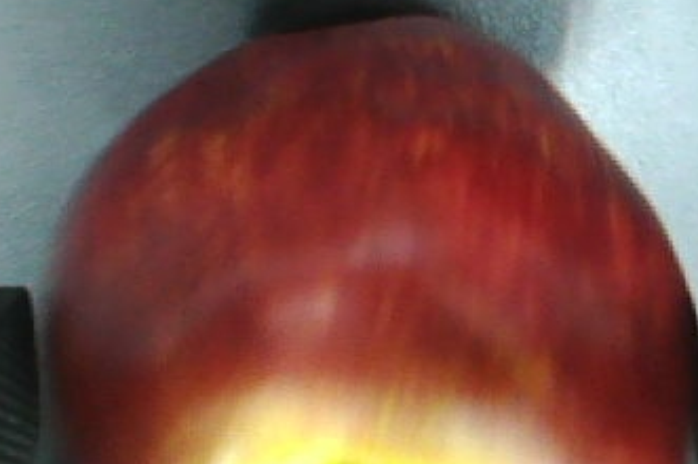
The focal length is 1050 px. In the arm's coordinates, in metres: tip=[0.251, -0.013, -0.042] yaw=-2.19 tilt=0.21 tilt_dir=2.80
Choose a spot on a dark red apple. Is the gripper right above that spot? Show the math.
Dark red apple: pixel (372, 327)
Spot straight below the gripper: (369, 367)
Offset right in the image ≈ -0.001 m
Offset up in the image ≈ 0.021 m
Image right, in the arm's axes = (cos(yaw), sin(yaw)) = (cos(-2.19), sin(-2.19)) = (-0.580, -0.814)
Image up, in the arm's axes = (-sin(yaw), cos(yaw)) = (0.814, -0.580)
Move = offset right × image right + offset up × image up = -0.001 × (-0.580, -0.814) + 0.021 × (0.814, -0.580) = (0.018, -0.011) m
New position = tip + move = (0.251, -0.013) + (0.018, -0.011) = (0.269, -0.024) m
Length of the move = √(0.018² + (-0.011)²) = 0.021 m
Lined up (within 0.02 m)? 0.021 ≥ 0.02, so no
